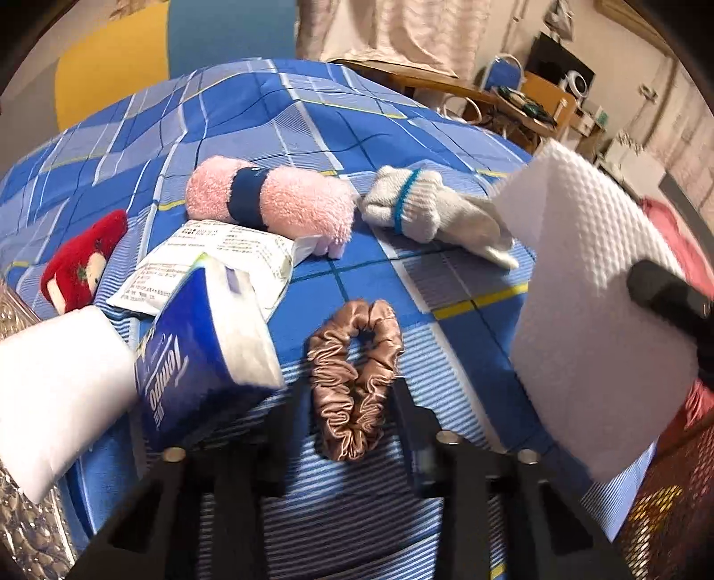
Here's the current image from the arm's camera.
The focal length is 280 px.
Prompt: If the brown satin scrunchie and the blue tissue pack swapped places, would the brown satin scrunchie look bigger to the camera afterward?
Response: yes

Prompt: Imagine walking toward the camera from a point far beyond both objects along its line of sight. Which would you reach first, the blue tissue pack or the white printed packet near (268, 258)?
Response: the white printed packet

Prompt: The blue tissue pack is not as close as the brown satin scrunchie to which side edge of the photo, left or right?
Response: right

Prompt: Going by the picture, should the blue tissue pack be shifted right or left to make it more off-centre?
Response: left

